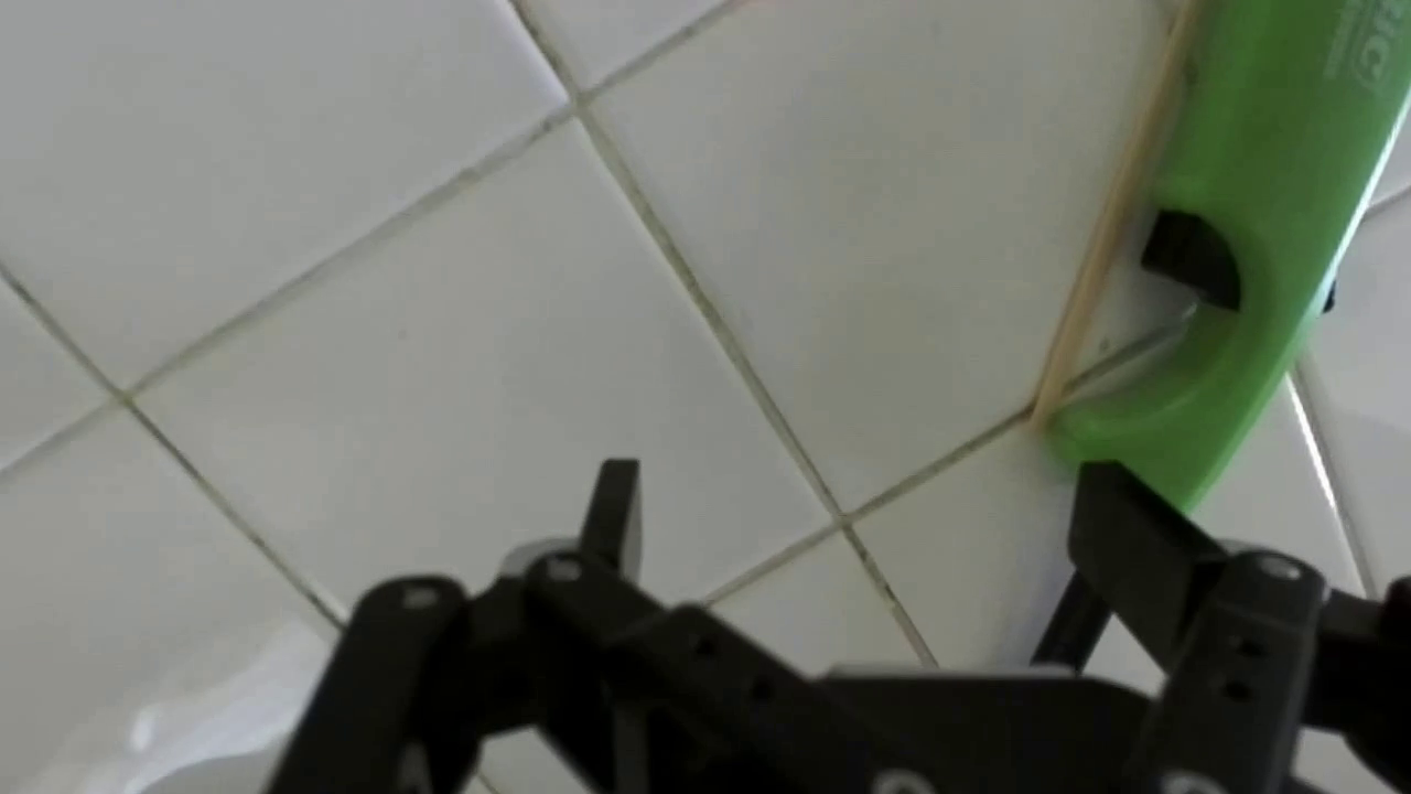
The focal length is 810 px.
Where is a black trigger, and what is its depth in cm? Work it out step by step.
Location: (1192, 260)
Edge pixels: (1185, 285), (1215, 230)
Apparent size = √((1215 − 1185)² + (285 − 230)²) = 63 px
Real size ≈ 1.2 cm
Distance from the camera = focal length × real size / apparent size = 810 × 1.2 / 63 = 15.4 cm
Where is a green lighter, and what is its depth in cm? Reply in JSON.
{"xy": [1268, 143], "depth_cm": 15.6}
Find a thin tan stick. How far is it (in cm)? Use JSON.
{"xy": [1110, 227], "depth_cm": 17.9}
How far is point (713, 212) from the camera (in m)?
0.168
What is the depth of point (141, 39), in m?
0.146
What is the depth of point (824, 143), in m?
0.166
